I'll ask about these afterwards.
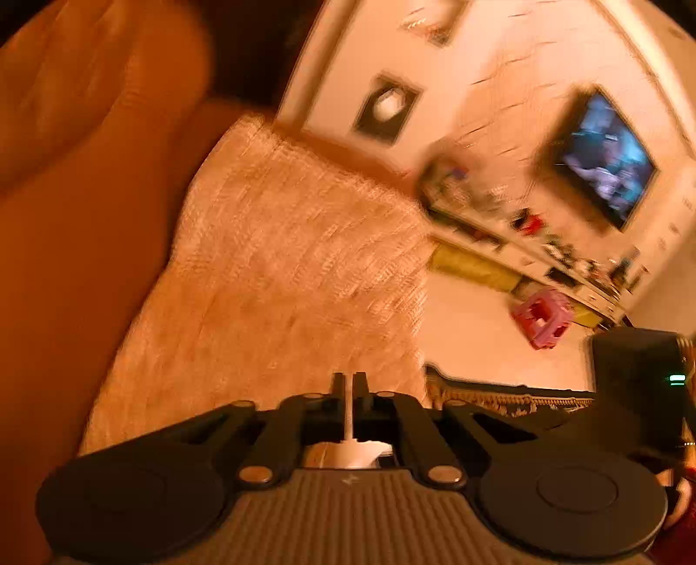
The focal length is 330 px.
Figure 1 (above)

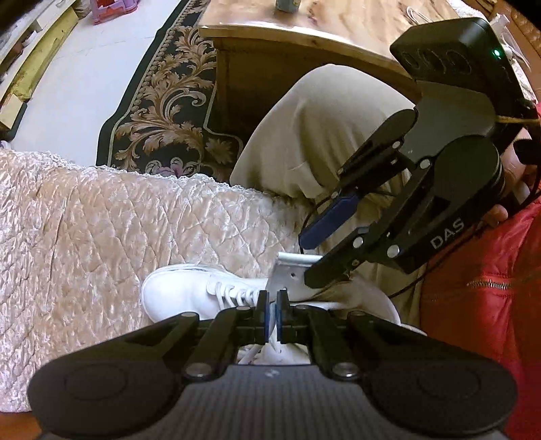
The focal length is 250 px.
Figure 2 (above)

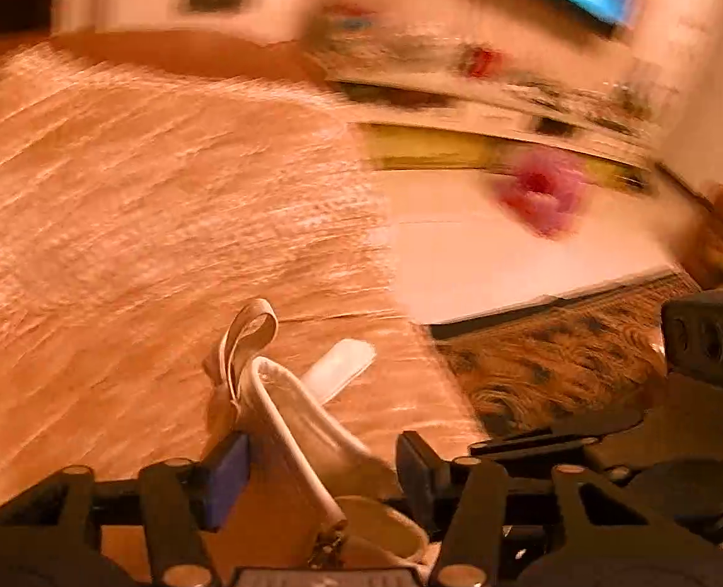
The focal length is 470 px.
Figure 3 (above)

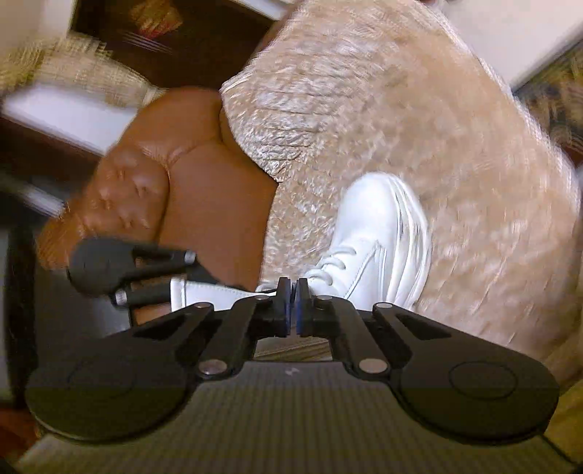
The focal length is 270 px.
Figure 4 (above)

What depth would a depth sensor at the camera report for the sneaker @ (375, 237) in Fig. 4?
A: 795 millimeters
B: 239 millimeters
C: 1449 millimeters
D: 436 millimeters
B
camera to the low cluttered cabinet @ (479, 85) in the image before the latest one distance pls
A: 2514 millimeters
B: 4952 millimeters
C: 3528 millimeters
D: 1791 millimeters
D
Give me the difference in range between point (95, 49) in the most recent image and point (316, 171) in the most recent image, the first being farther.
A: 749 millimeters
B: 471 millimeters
A
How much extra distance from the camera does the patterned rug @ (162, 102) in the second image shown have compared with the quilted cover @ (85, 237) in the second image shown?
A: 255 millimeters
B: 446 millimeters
B
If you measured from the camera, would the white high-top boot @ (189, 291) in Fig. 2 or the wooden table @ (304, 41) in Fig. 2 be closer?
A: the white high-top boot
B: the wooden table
A
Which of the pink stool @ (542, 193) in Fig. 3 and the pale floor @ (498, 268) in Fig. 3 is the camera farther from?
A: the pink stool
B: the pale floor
A
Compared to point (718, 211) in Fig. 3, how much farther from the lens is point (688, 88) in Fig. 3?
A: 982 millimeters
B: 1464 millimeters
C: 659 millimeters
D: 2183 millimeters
A
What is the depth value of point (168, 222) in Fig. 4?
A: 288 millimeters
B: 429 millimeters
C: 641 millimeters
C
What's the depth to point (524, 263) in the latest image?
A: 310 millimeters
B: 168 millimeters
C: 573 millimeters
B
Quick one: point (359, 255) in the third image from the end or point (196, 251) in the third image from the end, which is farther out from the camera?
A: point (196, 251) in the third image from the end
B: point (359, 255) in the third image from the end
A
